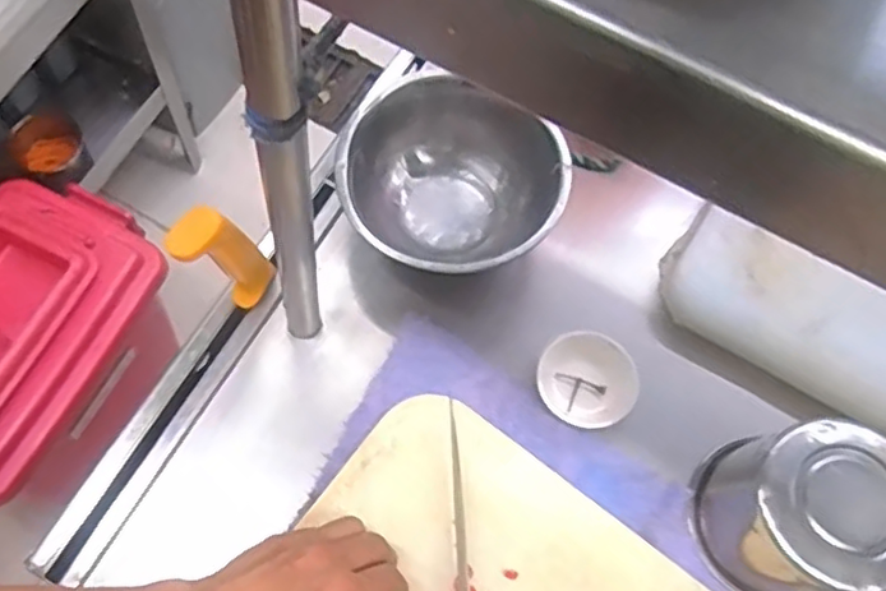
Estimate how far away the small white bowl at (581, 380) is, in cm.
56.1
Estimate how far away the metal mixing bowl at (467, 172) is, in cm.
58.2
